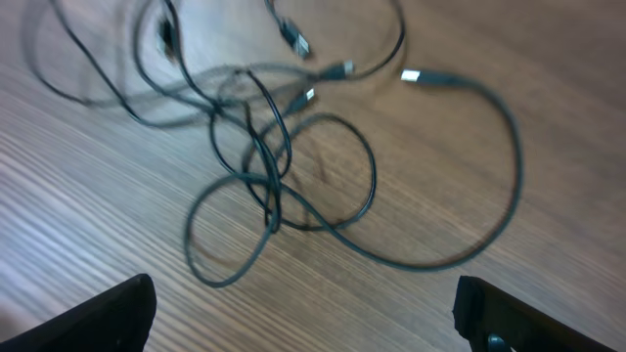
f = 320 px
(1) Say the depth of pixel (164, 51). Roughly is fine. Don't use digits.
Solution: twenty-seven centimetres
(2) Give the pixel coordinates of a plug. Not visible? Then just say unknown.
Solution: (411, 75)
(3) At what distance from the camera does pixel (561, 188) appear? Roughly is fine. Don't use digits.
Solution: twenty-five centimetres
